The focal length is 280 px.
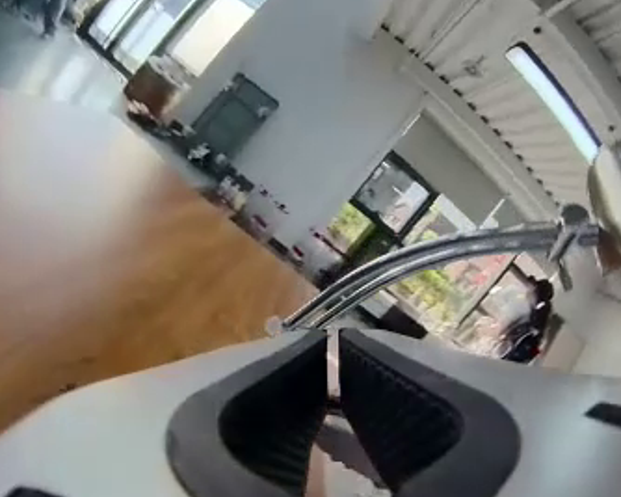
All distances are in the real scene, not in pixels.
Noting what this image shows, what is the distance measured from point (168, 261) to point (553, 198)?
4.62m

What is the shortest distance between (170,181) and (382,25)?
331.6cm

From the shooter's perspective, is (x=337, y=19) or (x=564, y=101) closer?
(x=564, y=101)

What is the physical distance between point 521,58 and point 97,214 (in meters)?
2.35

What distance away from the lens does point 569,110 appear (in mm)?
1349

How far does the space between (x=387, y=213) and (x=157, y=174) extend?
320.5 centimetres

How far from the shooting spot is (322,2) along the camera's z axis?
2.69 meters

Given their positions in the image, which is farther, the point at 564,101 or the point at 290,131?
the point at 290,131

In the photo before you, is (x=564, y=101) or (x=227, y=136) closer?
(x=564, y=101)

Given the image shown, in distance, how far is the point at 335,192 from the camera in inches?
132.44

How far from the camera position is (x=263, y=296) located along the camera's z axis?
71.4cm

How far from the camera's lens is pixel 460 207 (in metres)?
3.60

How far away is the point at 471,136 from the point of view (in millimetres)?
3140

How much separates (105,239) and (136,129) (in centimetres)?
272.0

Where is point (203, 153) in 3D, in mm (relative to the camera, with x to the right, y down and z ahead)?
(-1213, -1025, 2933)

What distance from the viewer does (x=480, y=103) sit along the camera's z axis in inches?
105.97

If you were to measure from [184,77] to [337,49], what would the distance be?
2.12 metres

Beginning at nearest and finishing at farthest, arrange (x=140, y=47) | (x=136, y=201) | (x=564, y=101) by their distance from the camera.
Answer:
(x=136, y=201) → (x=564, y=101) → (x=140, y=47)

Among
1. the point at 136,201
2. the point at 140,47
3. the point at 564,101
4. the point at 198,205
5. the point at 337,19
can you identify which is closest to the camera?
the point at 136,201

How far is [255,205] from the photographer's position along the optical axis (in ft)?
10.56

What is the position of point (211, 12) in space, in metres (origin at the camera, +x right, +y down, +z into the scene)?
(-1.533, -3.323, 3.082)

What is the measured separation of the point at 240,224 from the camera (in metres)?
3.18

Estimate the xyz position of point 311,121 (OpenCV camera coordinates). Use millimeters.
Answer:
(-4, -1509, 3134)
